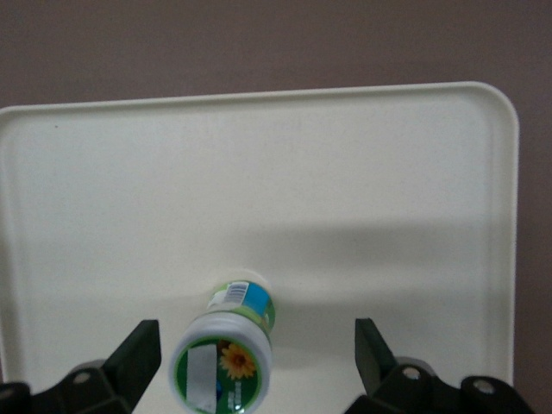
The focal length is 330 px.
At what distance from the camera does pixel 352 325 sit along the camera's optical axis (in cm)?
25.4

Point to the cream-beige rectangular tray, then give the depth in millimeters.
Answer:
(362, 172), 244 millimeters

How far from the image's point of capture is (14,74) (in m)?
0.248

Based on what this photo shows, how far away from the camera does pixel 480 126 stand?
23.7 cm

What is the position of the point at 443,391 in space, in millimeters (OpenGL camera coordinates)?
(47, -53, -94)

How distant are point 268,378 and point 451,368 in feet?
0.534

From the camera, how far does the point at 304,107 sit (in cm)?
24.1

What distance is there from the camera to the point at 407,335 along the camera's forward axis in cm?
25.3

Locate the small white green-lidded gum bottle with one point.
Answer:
[227,359]

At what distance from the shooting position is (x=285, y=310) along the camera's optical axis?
0.838 ft

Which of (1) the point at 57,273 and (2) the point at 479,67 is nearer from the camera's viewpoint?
(2) the point at 479,67

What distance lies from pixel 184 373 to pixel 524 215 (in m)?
0.256

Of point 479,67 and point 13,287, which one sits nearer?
point 479,67

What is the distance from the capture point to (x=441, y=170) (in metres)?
0.241

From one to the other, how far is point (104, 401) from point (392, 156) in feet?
0.724

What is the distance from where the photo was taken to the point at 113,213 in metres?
0.253

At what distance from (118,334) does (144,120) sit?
6.63 inches

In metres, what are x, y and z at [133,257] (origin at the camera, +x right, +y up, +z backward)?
(-0.113, -0.039, -0.256)
